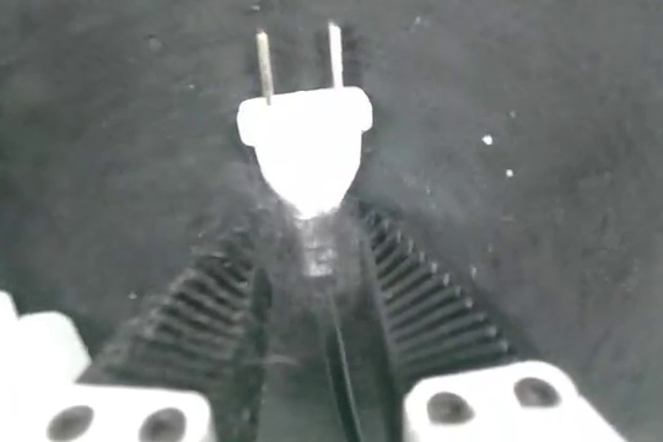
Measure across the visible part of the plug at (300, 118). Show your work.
Actual span ≈ 2.4 cm
Endpoints: (243, 142), (364, 93)
Span in the image = √((364 − 243)² + (142 − 93)²) = 131 px
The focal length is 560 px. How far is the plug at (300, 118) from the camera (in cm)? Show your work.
Distance from the camera = focal length × actual span / span in the image = 560 × 2.4 / 131 = 10.3 cm
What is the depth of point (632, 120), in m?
0.114
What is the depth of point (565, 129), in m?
0.114
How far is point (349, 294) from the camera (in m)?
0.118
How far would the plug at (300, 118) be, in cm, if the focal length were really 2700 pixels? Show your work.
Distance from the camera = focal length × actual span / span in the image = 2700 × 2.4 / 131 = 49.5 cm
